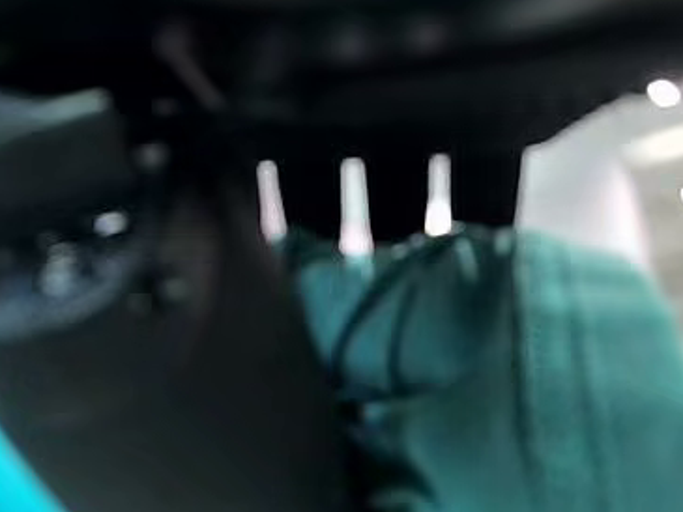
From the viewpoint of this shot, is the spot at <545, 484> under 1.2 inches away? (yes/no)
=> no
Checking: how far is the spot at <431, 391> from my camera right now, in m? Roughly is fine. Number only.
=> 0.08
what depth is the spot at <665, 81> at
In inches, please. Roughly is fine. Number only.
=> 2
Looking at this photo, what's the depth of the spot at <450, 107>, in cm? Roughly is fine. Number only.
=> 6
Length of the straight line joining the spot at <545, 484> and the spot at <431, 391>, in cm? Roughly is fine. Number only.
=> 2
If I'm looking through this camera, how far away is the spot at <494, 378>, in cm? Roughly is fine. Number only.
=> 7
